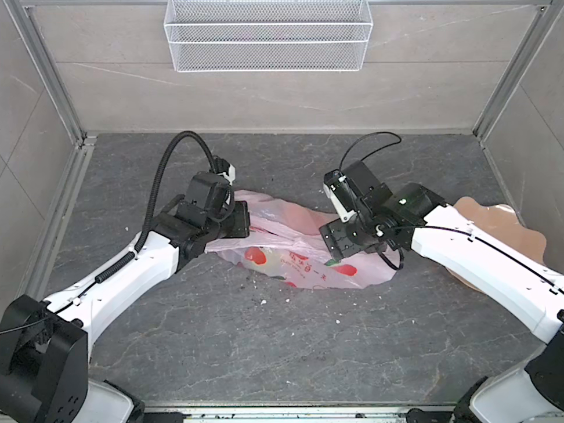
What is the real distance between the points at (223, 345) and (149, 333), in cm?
15.5
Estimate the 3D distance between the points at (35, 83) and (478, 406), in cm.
114.6
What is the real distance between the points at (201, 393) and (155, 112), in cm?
74.0
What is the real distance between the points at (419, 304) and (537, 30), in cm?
69.6
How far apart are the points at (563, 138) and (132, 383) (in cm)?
107.1
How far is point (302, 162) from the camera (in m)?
1.16
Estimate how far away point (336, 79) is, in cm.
112.2
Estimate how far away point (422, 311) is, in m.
0.90
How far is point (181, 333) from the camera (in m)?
0.87
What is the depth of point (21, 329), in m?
0.43
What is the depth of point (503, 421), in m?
0.60
